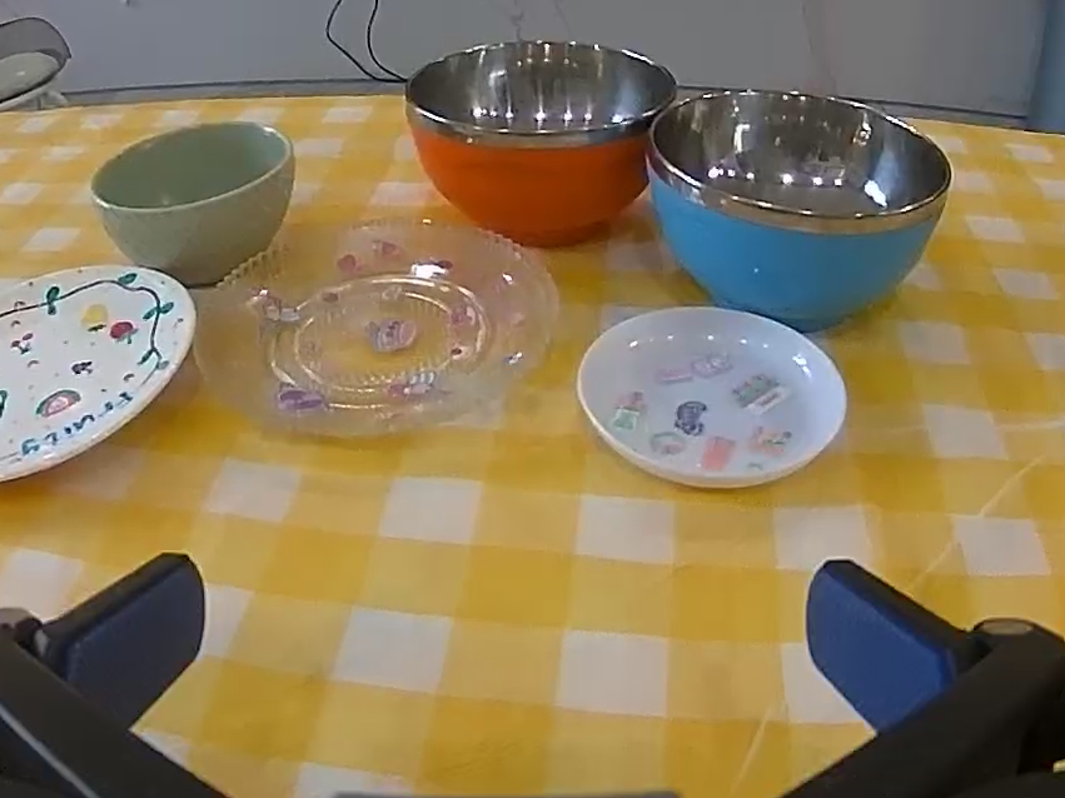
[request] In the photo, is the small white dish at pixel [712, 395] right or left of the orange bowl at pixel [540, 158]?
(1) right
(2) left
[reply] (1)
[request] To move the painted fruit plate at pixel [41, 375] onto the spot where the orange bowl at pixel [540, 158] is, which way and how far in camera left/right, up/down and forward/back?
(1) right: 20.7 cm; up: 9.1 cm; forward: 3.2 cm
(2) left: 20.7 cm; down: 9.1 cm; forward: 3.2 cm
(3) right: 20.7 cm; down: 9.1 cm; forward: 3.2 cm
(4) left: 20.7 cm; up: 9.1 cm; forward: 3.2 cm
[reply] (1)
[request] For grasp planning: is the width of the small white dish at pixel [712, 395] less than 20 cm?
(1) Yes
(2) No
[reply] (1)
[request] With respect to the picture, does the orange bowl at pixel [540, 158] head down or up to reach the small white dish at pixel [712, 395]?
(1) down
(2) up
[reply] (1)
